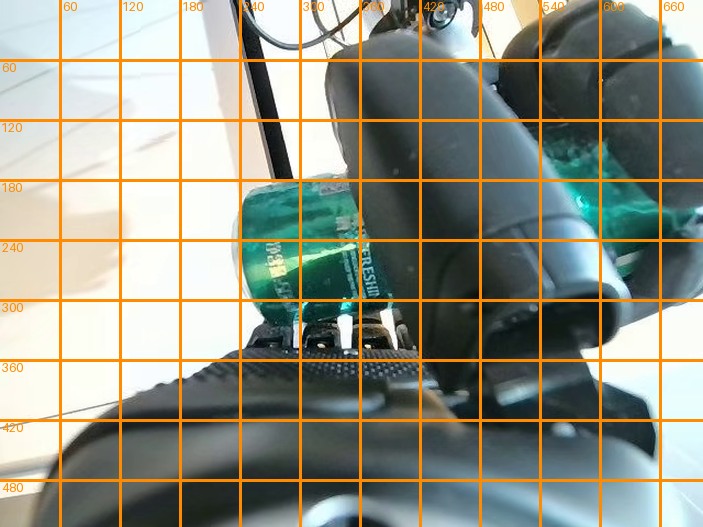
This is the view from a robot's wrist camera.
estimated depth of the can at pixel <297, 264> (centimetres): 11.3
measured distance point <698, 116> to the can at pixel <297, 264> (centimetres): 11.2
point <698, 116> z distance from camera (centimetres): 7.8
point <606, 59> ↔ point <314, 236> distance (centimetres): 9.5
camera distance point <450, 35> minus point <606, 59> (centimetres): 9.5
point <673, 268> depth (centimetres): 10.2
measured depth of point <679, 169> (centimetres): 8.2
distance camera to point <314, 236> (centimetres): 11.2
